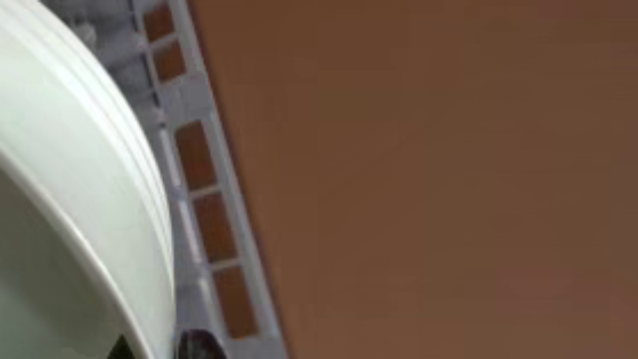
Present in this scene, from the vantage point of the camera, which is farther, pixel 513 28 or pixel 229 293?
pixel 513 28

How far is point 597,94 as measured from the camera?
61.5 cm

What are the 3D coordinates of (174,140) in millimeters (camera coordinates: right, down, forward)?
(-105, -28, 535)

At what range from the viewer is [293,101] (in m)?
0.710

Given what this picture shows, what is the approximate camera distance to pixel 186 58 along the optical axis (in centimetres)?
52.8

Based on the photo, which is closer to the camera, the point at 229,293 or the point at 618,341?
the point at 229,293

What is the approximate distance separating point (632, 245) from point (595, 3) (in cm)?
18.4

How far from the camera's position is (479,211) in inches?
25.66

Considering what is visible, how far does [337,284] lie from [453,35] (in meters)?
0.242

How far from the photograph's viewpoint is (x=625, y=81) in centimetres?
60.7

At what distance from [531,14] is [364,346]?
31.4cm

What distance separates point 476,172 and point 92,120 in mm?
582

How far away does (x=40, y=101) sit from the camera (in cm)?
8.1

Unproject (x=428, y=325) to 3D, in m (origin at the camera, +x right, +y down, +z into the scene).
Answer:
(0.086, 0.120, 0.671)

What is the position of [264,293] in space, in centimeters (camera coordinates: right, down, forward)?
(-4.0, 7.7, 52.0)

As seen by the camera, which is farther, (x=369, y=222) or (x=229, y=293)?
(x=369, y=222)

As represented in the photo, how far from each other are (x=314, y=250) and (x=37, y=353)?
573 mm

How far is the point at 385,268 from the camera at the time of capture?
683mm

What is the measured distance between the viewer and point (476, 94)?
0.648m

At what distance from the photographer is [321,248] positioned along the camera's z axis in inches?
27.72

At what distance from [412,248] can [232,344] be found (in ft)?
0.695
